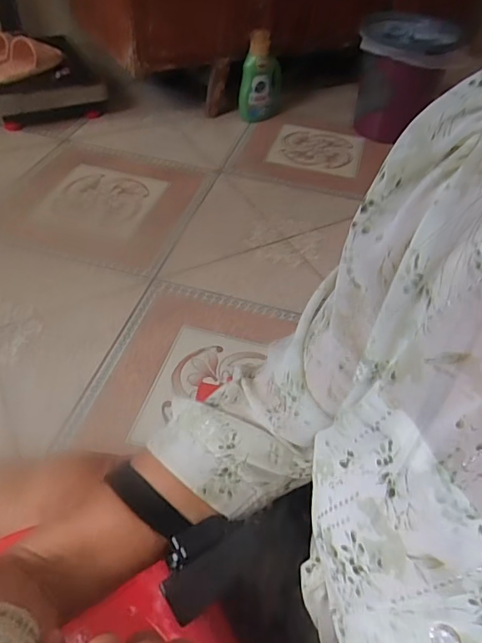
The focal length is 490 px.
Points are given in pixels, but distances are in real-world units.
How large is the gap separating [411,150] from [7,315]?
796 millimetres

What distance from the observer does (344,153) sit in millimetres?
1328

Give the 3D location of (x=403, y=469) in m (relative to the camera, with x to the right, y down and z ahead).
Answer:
(0.076, 0.070, 0.229)

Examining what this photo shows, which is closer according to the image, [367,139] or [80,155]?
[80,155]

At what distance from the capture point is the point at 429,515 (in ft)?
0.73

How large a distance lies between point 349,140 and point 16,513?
1262mm

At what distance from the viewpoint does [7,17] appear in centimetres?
153.2

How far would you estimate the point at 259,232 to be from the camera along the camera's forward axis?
1.06m

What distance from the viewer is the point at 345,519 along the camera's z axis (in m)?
0.26

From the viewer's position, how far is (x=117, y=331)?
2.814 feet

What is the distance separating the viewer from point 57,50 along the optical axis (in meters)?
1.38

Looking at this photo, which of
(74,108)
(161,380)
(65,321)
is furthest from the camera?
(74,108)

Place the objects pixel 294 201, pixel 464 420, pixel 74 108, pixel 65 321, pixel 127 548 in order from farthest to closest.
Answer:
pixel 74 108, pixel 294 201, pixel 65 321, pixel 127 548, pixel 464 420

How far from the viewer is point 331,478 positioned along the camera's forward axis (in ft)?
0.90

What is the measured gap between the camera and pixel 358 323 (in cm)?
25.5

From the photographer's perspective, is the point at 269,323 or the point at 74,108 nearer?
the point at 269,323

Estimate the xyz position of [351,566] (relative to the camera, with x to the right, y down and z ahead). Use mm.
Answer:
(58, 129, 257)

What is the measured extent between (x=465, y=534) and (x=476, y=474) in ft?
0.09

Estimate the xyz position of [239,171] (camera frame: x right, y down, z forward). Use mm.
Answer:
(-3, -377, 1220)

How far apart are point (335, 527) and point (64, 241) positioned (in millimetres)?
890

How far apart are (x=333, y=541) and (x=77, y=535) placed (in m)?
0.17

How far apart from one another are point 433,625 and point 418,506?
0.177 feet

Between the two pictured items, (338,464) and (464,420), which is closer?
(464,420)
